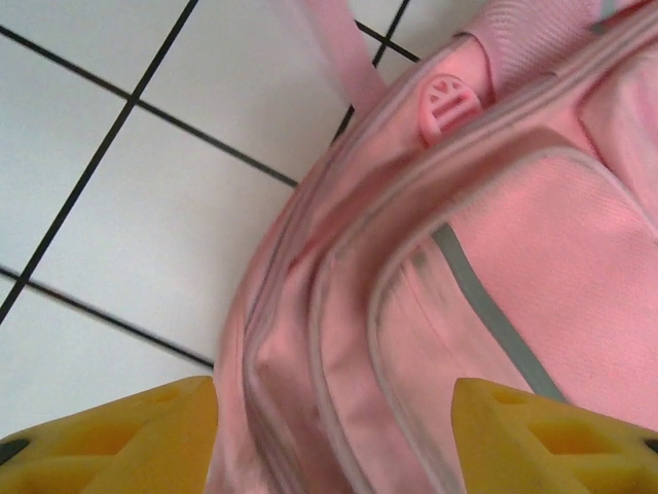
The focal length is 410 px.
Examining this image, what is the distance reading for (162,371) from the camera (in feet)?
0.637

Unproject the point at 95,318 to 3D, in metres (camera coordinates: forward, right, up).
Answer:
(0.190, -0.109, -0.033)

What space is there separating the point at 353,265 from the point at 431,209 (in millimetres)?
42

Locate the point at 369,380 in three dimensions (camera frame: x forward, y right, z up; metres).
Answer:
(0.168, 0.018, -0.054)

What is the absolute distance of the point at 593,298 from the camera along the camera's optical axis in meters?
0.187

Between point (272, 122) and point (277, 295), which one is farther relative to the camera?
point (272, 122)

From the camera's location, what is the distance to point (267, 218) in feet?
0.691

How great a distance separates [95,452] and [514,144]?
194 mm

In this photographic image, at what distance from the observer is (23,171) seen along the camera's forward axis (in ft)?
0.622

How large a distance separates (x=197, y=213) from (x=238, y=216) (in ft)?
0.065

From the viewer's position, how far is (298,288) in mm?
174

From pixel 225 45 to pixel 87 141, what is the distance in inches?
3.37

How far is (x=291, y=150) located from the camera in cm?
21.6

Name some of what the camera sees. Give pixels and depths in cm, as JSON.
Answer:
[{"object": "bag", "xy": [473, 278], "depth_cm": 17.7}]

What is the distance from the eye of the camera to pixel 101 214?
0.195 m

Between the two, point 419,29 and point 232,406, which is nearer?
point 232,406

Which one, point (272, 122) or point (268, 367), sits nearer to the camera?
point (268, 367)

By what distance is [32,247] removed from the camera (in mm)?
187
